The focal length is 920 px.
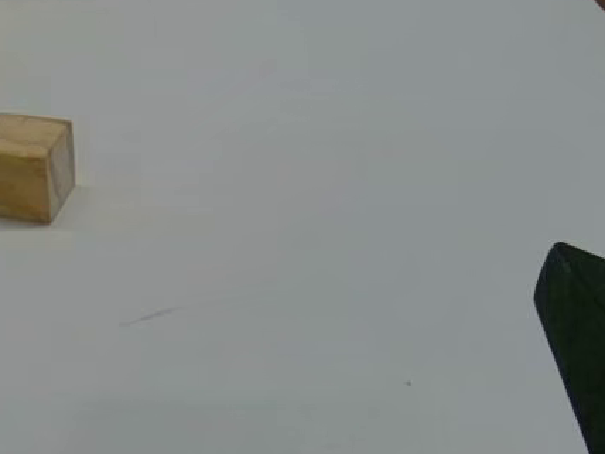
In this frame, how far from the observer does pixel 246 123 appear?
1.271 ft

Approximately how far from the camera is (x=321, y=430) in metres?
0.254

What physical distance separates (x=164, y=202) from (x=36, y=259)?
2.17 inches

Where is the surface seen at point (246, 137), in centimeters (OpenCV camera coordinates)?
(-2.4, -3.6, 37.7)

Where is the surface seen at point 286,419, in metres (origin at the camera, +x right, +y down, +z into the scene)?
(-0.005, 0.054, 0.256)

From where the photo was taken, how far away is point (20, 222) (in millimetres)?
315

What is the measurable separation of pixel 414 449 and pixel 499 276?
0.087 m

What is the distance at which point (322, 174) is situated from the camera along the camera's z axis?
1.182 ft

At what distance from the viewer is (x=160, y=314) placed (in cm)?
28.5

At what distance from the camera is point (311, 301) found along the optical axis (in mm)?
299

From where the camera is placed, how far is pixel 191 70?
0.422 meters

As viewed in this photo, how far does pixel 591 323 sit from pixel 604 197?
0.255m

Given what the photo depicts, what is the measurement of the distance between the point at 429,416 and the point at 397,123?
0.165 meters

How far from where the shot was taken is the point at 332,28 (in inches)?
18.47

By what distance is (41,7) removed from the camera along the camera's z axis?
0.466 meters

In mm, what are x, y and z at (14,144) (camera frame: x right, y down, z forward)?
(-98, -29, 304)
